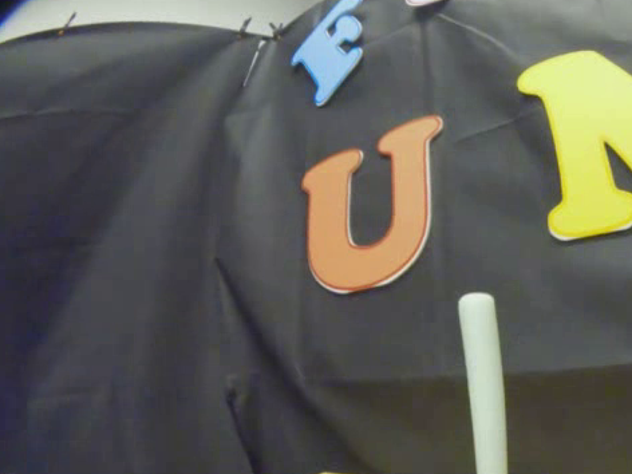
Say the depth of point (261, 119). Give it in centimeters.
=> 111.1 centimetres
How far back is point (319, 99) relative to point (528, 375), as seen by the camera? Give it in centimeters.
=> 51.7 centimetres
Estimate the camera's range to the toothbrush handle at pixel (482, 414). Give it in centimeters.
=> 9.5 centimetres
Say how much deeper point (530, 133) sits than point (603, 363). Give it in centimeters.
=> 15.4 centimetres
